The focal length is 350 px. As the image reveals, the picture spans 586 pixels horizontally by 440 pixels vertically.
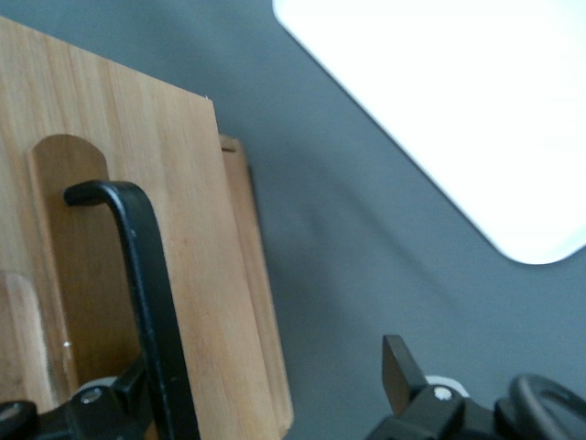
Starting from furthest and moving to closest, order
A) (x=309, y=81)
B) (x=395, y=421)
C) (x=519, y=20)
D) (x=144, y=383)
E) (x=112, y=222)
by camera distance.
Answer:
1. (x=309, y=81)
2. (x=519, y=20)
3. (x=112, y=222)
4. (x=144, y=383)
5. (x=395, y=421)

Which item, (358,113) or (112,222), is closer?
(112,222)

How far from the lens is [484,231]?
1.042 feet

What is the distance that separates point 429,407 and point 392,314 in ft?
0.933

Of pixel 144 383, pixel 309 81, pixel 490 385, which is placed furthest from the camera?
pixel 309 81

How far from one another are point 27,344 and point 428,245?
313mm

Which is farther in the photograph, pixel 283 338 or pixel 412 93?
pixel 283 338

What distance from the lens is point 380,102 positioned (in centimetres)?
34.7

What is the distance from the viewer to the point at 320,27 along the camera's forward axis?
367 mm

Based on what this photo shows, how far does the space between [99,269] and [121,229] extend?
0.039 meters

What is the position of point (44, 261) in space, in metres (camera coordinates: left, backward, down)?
(0.093, -0.129, 0.015)

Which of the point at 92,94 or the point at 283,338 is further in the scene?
the point at 283,338

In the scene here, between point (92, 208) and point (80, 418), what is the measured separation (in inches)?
3.25

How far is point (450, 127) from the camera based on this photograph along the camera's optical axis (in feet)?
1.059

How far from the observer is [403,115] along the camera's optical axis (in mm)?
339

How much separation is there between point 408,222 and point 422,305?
84mm

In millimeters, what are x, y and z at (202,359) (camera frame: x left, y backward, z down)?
(50, -186, 74)

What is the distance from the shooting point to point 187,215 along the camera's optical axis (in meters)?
0.197

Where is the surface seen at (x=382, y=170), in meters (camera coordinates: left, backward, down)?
(-0.086, -0.356, -0.051)

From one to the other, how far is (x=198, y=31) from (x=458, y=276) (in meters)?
0.410

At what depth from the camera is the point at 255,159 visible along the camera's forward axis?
0.417 m

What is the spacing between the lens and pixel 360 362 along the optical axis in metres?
0.380

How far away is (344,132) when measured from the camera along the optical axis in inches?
14.51
